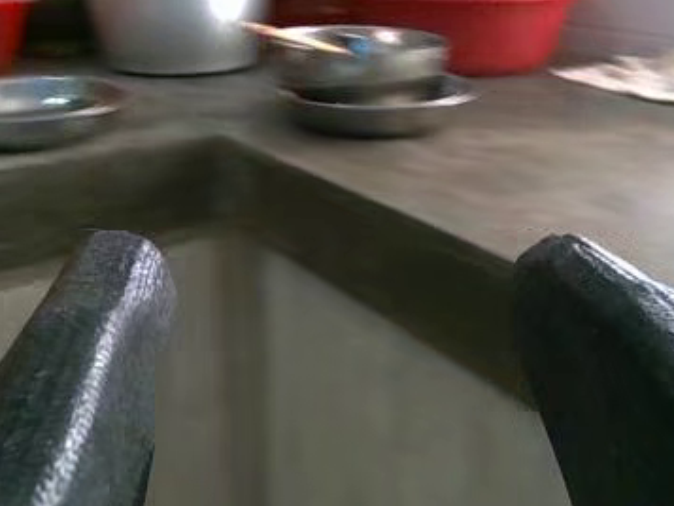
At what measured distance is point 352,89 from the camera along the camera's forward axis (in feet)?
1.932

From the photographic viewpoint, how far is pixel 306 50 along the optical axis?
1.907 feet

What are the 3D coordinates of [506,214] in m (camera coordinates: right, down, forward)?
(0.097, -0.023, 0.452)

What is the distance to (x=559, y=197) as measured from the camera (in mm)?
483

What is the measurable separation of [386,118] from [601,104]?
0.863ft

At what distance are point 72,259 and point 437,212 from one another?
0.372 metres

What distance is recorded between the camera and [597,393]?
0.083 m

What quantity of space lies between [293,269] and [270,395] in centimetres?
16.8

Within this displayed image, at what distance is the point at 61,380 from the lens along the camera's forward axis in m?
0.065

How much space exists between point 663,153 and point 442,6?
1.034 ft

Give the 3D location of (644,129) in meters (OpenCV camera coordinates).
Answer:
(0.253, -0.103, 0.647)

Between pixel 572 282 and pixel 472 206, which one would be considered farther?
pixel 472 206

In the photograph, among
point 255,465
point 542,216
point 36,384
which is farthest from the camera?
point 255,465

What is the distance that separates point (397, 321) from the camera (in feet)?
1.589

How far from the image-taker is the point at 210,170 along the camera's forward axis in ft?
2.022

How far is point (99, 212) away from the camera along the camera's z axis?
1.868 ft

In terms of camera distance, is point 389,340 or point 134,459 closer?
point 134,459

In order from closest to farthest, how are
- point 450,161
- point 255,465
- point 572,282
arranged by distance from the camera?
1. point 572,282
2. point 450,161
3. point 255,465

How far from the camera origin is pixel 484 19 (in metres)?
0.803

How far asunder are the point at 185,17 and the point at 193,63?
52mm

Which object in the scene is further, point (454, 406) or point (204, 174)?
point (204, 174)

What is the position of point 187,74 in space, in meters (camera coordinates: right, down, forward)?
(-0.166, -0.198, 0.829)

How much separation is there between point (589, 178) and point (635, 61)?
1.381 feet
